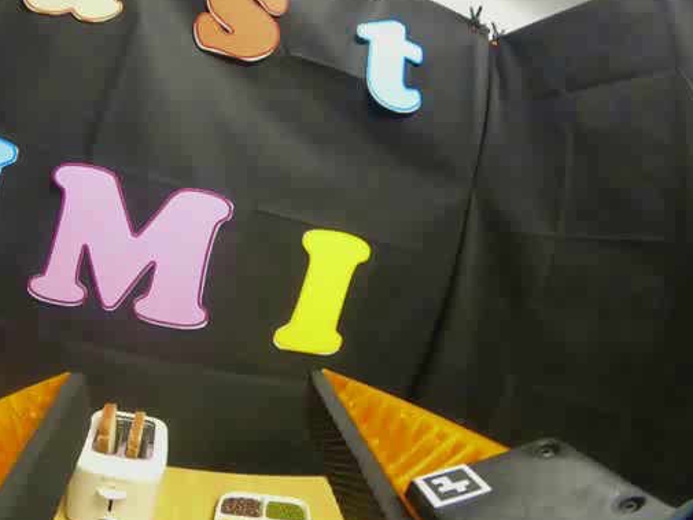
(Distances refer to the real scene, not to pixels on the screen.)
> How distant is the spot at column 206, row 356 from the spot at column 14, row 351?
approx. 36.9 cm
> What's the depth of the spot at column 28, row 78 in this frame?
approx. 63.9 cm
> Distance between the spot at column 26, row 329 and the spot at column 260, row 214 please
approx. 51.1 cm
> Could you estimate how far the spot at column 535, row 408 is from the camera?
approx. 85.3 cm
